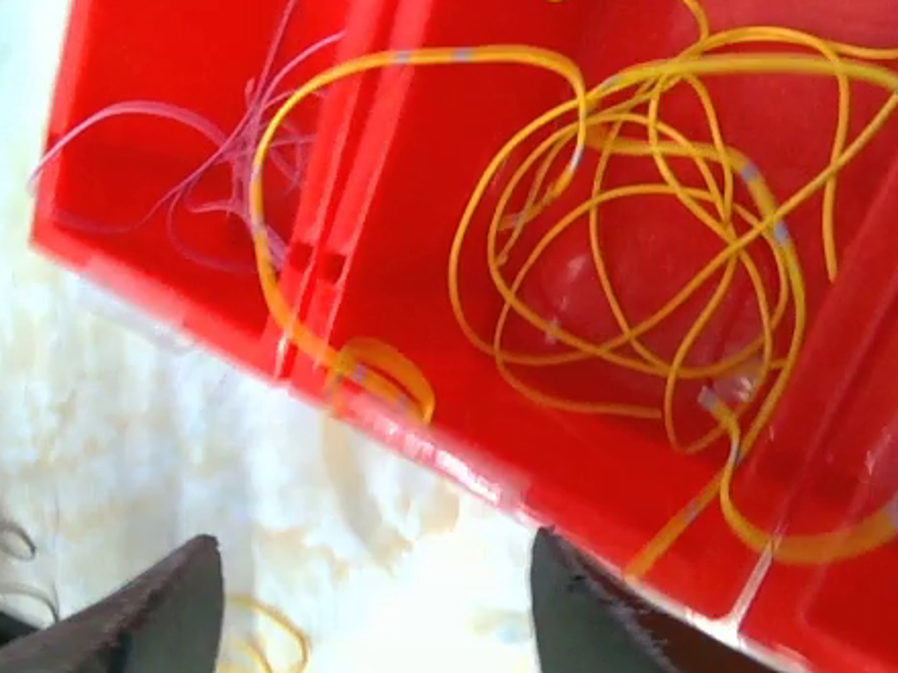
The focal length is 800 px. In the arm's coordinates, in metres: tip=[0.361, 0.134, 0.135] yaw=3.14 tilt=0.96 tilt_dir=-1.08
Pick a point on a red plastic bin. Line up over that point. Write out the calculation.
Red plastic bin: pixel (599, 476)
Spot straight below the gripper: (594, 486)
Gap right in the picture: about 0.021 m
Gap up in the picture: about 0.010 m
Picture right, in the arm's axes = (cos(yaw), sin(yaw)) = (cos(3.14), sin(3.14)) = (-1.000, 0.002)
Picture up, in the arm's axes = (-sin(yaw), cos(yaw)) = (-0.002, -1.000)
Move = gap right * picture right + gap up * picture up = 0.021 * (-1.000, 0.002) + 0.010 * (-0.002, -1.000) = (-0.021, -0.010) m
Goal = tip + move = (0.361, 0.134) + (-0.021, -0.010) = (0.340, 0.124) m
Length of the move = sqrt((-0.021)^2 + (-0.010)^2) = 0.023 m
Already lined up (within 0.02 m)? 0.023 >= 0.02, so no
